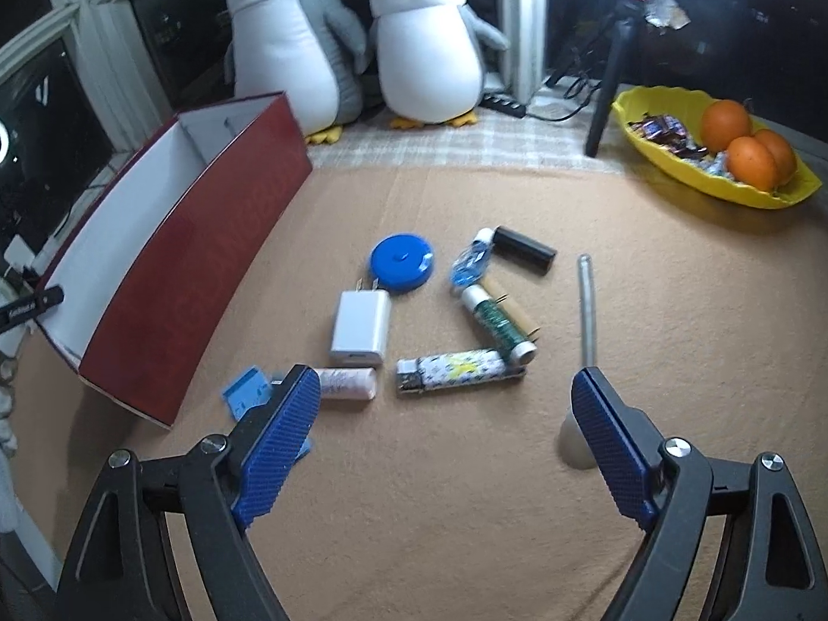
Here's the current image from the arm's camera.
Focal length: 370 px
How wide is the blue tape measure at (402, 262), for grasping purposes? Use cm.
5.1cm
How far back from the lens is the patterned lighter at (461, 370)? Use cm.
22.7cm
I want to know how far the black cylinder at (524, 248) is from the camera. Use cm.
28.0cm
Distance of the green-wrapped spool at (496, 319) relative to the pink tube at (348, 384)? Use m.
0.105m
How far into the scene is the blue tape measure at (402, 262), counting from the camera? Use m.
0.281m
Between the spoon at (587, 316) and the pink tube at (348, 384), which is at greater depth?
the spoon
